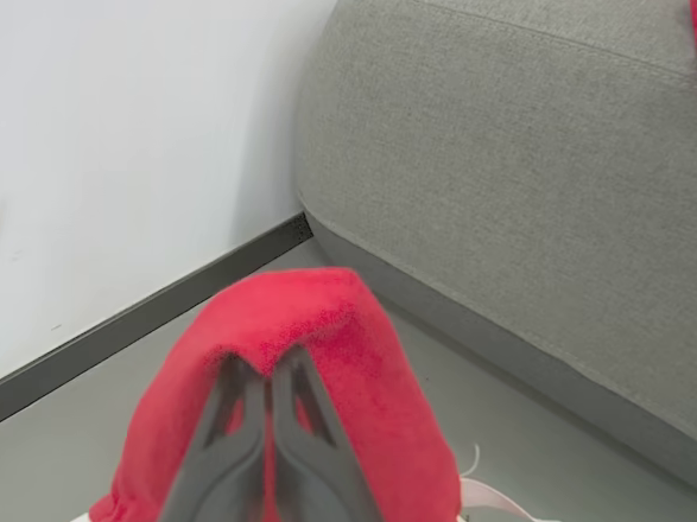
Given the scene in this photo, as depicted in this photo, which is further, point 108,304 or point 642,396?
point 108,304

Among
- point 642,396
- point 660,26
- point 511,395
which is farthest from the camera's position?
point 511,395

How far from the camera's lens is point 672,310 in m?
0.386

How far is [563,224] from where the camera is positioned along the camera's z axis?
1.347 feet

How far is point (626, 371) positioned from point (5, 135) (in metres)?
0.470

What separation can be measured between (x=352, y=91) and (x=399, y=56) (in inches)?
2.14

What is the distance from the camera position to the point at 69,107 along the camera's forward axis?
41.0cm

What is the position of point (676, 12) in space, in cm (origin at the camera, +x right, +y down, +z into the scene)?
(19.9, -15.2, 37.4)

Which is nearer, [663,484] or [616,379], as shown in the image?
[616,379]

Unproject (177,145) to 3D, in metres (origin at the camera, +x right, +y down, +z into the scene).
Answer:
(-0.152, -0.104, 0.506)

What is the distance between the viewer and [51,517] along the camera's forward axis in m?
0.427

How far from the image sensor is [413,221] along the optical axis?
1.640ft

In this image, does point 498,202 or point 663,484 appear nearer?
point 498,202

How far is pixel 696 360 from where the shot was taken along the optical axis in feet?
1.285

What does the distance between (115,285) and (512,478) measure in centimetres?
39.6

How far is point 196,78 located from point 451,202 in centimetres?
23.7

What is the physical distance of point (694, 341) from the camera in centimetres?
38.7

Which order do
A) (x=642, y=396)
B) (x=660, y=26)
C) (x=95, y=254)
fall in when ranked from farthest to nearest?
(x=95, y=254) → (x=642, y=396) → (x=660, y=26)

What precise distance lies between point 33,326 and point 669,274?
0.488 meters

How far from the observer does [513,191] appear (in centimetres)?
42.4

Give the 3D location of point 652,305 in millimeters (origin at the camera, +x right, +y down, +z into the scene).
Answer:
(195, 29, 394)

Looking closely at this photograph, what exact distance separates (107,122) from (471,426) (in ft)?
1.352

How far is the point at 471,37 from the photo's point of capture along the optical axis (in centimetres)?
41.9
